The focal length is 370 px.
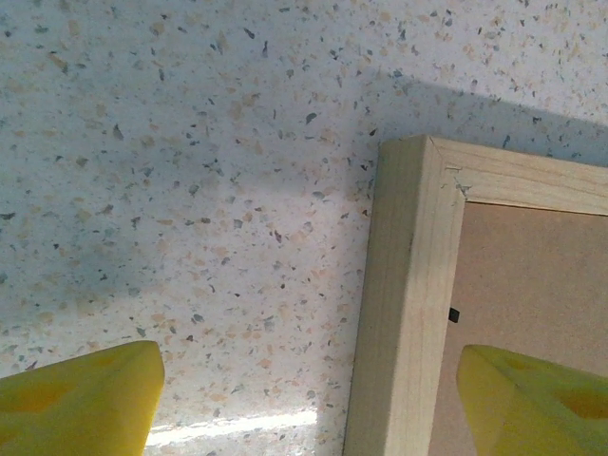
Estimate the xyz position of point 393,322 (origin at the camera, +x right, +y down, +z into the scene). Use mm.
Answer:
(29, 30, 118)

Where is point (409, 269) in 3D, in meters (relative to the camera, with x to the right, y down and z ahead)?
(0.032, 0.013, 0.113)

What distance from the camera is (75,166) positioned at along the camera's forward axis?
0.100m

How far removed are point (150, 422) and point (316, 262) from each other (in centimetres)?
6.7

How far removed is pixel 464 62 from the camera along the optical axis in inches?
5.46

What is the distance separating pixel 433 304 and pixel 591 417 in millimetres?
58

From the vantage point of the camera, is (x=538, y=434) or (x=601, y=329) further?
(x=601, y=329)

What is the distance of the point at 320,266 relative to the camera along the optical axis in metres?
0.129

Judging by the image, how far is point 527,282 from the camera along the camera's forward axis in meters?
0.162

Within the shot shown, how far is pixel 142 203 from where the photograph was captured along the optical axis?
10.7cm

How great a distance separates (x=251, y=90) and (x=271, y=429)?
0.379 feet

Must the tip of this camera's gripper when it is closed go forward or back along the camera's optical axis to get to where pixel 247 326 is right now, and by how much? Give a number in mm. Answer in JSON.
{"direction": "forward", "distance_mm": 30}

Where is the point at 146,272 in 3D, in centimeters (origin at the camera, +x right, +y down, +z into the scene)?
(-4.7, 1.3, 11.0)

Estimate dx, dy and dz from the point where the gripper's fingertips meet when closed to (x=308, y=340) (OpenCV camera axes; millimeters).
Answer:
(0, 6, 38)

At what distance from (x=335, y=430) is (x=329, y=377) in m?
0.023

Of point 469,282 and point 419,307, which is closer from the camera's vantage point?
point 419,307

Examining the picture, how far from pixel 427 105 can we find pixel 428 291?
2.67 inches

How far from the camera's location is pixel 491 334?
159 mm

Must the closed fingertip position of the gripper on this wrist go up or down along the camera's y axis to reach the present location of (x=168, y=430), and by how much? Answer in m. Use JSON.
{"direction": "down", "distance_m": 0.032}

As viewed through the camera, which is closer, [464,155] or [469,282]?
[464,155]

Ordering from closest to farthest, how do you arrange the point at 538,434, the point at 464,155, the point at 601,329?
the point at 538,434, the point at 464,155, the point at 601,329

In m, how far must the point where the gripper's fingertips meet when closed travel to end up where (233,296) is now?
0.038

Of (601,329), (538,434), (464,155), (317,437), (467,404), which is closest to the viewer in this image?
(538,434)

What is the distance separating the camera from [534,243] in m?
0.160

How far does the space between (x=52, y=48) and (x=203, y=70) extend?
3.8 cm

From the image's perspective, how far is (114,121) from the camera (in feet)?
0.335

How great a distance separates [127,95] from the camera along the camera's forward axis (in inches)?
4.03
